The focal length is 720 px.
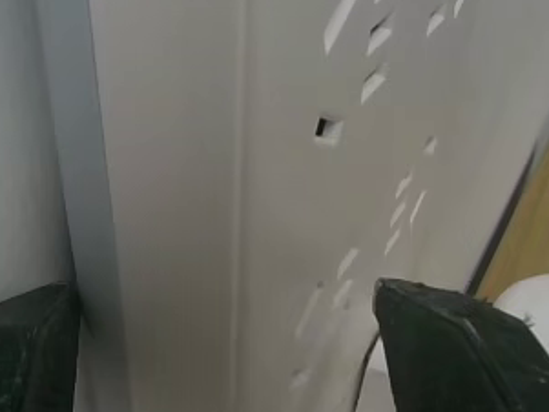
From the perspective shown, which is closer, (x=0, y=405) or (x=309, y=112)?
(x=0, y=405)

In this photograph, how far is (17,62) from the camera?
0.081 meters

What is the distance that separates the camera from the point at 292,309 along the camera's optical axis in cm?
10.8

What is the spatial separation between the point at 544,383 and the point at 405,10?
0.060m

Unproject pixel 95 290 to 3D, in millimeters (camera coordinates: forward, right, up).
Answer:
(90, -23, -11)

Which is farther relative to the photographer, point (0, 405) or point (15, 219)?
point (15, 219)

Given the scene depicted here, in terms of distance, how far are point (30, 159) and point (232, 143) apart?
0.090ft

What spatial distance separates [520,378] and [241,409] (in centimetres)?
4.3

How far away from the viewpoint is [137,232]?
0.274 feet

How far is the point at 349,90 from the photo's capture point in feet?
0.324

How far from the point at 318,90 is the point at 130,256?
31 mm

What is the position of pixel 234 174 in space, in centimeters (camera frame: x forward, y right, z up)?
(7.9, -0.5, 0.3)

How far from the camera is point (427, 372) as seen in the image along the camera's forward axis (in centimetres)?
8.2

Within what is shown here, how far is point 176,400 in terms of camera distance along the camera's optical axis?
97 millimetres

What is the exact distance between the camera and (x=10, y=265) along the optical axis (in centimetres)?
8.9

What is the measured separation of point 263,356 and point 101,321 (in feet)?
0.080

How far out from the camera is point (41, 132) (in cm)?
8.7

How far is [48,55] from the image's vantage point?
0.078 meters

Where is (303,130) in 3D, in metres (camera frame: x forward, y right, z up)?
(0.091, 0.003, 0.009)

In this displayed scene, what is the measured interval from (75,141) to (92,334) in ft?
0.092
